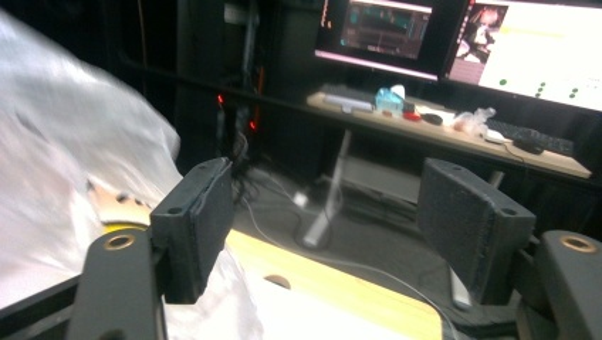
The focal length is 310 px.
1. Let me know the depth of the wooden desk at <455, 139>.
1.08 m
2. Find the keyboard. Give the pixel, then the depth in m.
<557, 145>, 1.15 m
